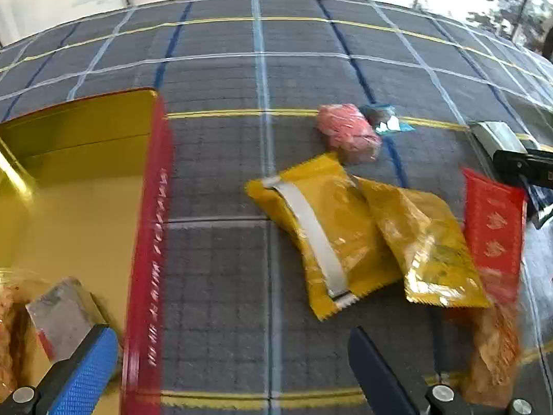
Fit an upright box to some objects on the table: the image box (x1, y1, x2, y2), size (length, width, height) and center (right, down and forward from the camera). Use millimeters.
- yellow snack packet: [357, 178, 490, 308], [86, 64, 47], [87, 20, 174] mm

